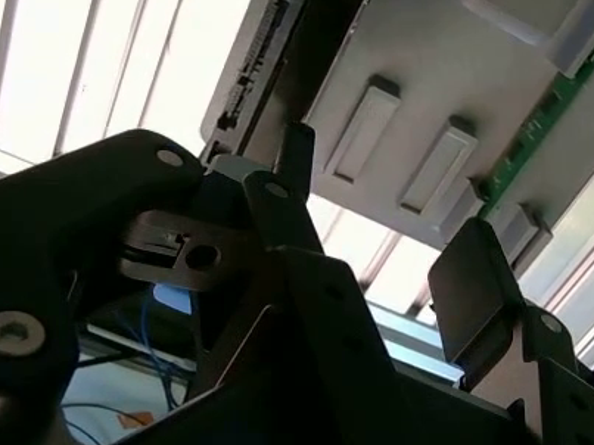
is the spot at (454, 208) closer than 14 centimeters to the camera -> no
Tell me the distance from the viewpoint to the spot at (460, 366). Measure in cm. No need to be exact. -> It's roughly 13 centimeters from the lens.
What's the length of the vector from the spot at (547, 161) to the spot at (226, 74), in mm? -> roughly 182 millimeters
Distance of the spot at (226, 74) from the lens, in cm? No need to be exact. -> Looks like 31 centimeters.
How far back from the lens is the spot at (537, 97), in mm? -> 298 millimeters from the camera.
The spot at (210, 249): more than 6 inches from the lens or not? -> no
